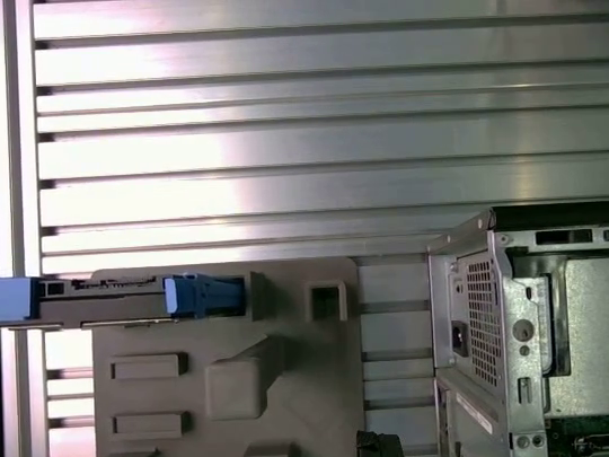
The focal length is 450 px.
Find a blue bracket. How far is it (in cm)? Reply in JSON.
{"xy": [192, 296], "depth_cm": 22.1}
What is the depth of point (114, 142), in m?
0.37
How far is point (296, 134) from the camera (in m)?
0.38
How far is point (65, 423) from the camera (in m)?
0.36
